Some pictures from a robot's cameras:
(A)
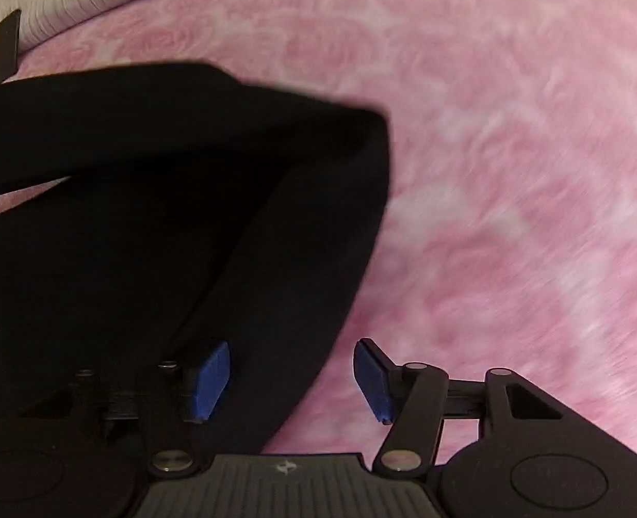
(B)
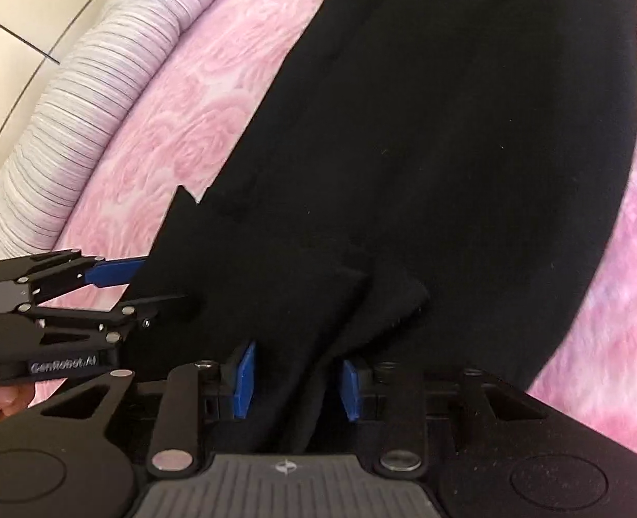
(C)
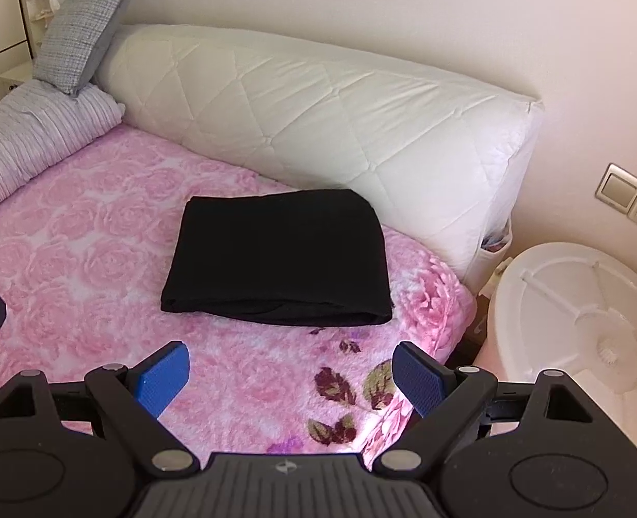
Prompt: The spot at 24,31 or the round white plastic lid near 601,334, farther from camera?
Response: spot at 24,31

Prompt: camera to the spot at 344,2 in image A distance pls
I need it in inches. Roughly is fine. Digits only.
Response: 15

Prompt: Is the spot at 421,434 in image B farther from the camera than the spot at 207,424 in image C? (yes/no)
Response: No.

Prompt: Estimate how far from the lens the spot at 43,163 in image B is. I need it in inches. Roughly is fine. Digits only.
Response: 19

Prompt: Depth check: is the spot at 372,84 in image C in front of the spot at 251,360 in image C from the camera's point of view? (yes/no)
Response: No.

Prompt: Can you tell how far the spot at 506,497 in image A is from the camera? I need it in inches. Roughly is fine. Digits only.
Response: 2

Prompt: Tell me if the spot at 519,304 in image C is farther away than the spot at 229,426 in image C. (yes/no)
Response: Yes.

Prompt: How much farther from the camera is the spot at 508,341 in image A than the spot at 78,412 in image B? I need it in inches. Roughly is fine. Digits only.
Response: 5

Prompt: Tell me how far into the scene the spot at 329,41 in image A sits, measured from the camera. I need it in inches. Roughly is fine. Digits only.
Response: 14

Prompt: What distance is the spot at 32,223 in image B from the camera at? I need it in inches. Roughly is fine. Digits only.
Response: 19

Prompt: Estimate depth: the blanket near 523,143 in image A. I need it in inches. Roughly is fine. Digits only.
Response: 10

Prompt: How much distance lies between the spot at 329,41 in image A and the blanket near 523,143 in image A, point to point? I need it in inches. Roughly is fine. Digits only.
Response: 9

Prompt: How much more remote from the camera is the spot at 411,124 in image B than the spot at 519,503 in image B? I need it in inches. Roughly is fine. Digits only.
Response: 5

